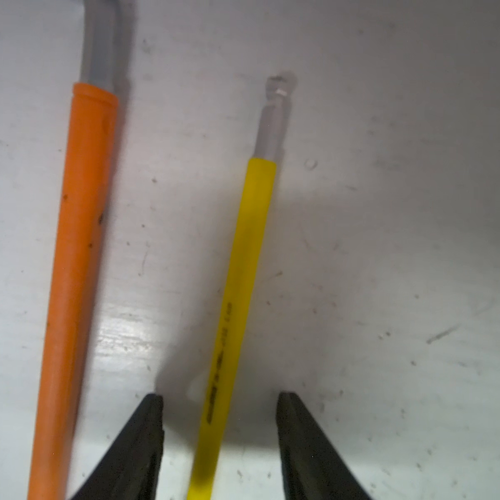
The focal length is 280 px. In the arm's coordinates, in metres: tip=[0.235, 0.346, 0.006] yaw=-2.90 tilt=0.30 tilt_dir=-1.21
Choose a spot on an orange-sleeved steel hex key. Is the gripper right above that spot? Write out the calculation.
Orange-sleeved steel hex key: at (92, 120)
Going straight down, the gripper lands at: (216, 408)
Gap right in the picture: about -0.030 m
Gap up in the picture: about 0.083 m
Picture right, in the arm's axes = (cos(yaw), sin(yaw)) = (cos(-2.90), sin(-2.90)) = (-0.971, -0.239)
Picture up, in the arm's axes = (-sin(yaw), cos(yaw)) = (0.239, -0.971)
Move = gap right * picture right + gap up * picture up = -0.030 * (-0.971, -0.239) + 0.083 * (0.239, -0.971) = (0.049, -0.073) m
Target = tip + move = (0.235, 0.346) + (0.049, -0.073) = (0.284, 0.273) m
Length of the move = sqrt(0.049^2 + (-0.073)^2) = 0.088 m
Lined up (within 0.02 m)? 0.088 >= 0.02, so no
